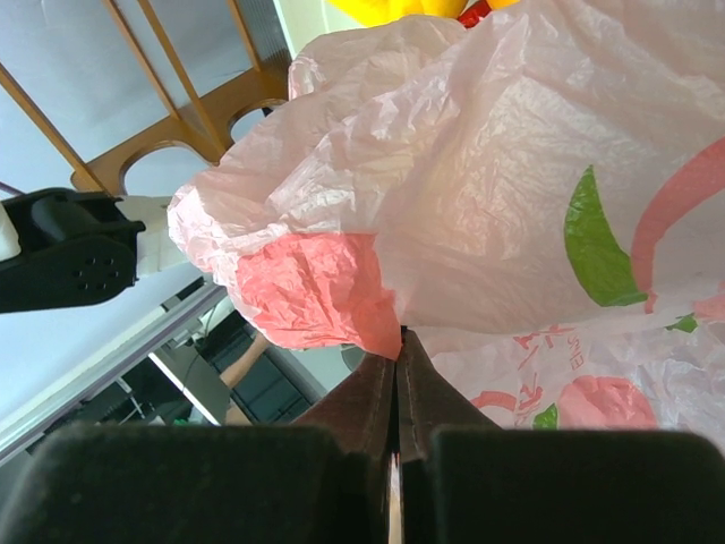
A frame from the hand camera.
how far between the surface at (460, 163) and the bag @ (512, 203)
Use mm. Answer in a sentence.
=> Measured in 3D, the distance from the surface at (460, 163) to the bag @ (512, 203) is 20mm.
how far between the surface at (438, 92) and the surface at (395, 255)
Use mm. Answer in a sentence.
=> Measured in 3D, the distance from the surface at (438, 92) to the surface at (395, 255) is 48mm.
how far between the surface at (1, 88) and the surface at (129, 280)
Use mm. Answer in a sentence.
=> Measured in 3D, the distance from the surface at (1, 88) to the surface at (129, 280) is 372mm.
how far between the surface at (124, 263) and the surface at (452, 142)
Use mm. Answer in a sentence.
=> Measured in 3D, the distance from the surface at (124, 263) to the surface at (452, 142) is 360mm.
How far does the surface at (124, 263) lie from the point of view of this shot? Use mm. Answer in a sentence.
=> The z-distance from the camera to the surface at (124, 263) is 423mm.
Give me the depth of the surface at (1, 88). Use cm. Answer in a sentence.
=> Looking through the camera, the surface at (1, 88) is about 61.8cm away.
